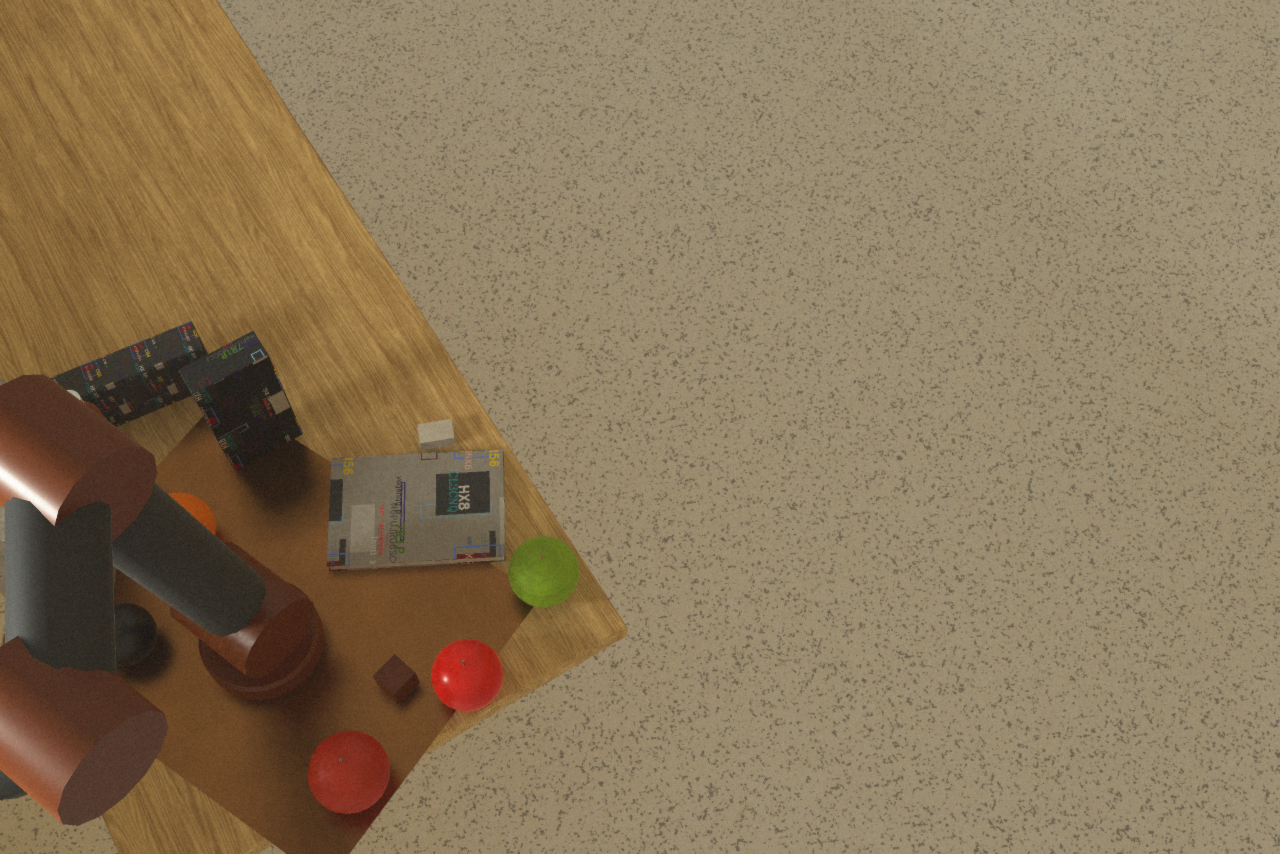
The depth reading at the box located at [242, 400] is 158 cm.
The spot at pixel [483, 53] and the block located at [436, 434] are 133 cm apart.
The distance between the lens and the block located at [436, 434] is 168 cm.
